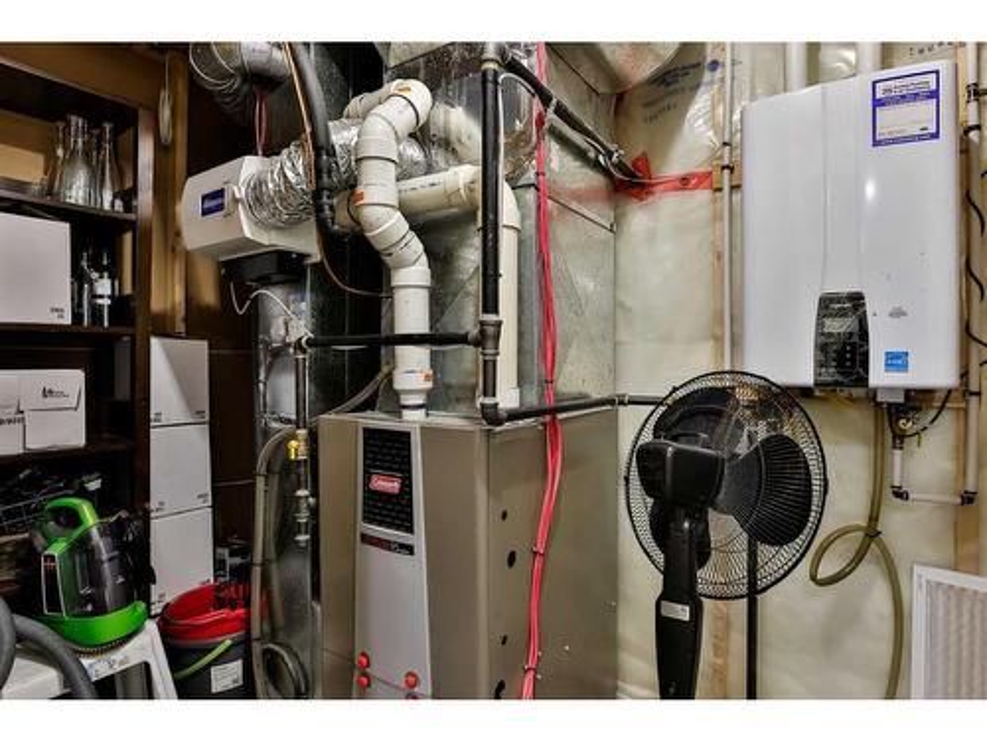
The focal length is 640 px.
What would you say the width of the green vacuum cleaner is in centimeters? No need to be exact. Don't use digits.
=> nineteen centimetres
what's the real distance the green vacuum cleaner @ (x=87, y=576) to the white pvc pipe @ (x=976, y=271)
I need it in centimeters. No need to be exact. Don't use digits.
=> one hundred eighty-three centimetres
